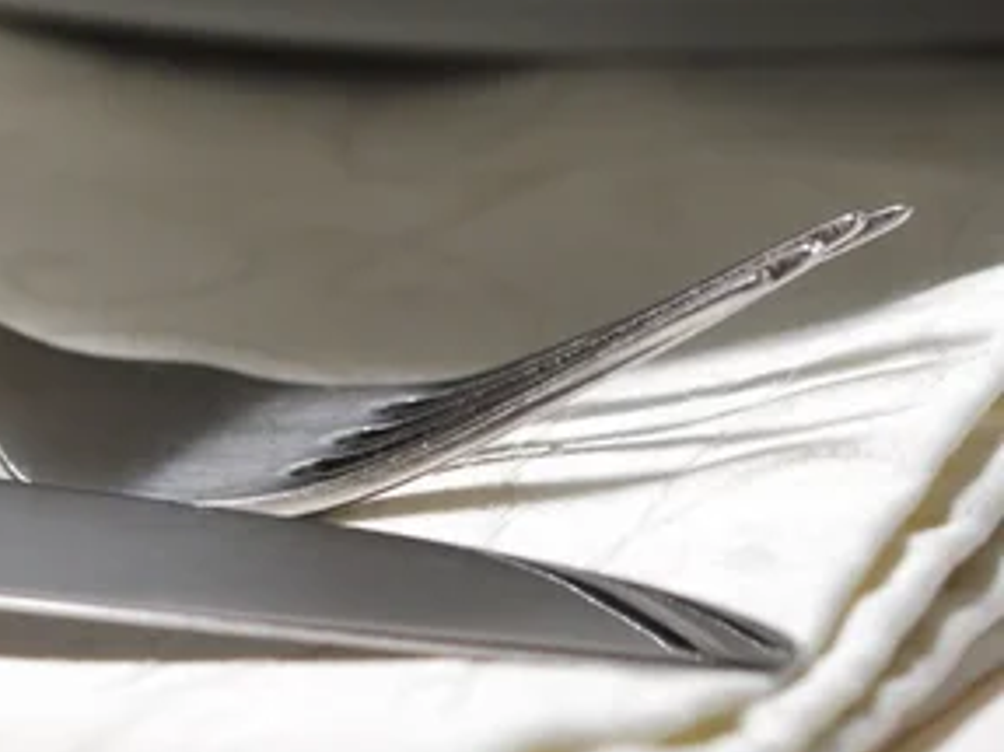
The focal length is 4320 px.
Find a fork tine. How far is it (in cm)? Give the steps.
Location: (564, 365)
Opposite edges: (285, 505), (907, 211)
Span in the image = sqrt((907 - 285)^2 + (505 - 211)^2) = 688 px
Real span: about 4.7 cm
Depth = focal length * real span / span in the image = 4320 * 4.7 / 688 = 29.5 cm
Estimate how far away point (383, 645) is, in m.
0.272
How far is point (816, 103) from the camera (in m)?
0.358
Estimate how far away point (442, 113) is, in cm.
36.0
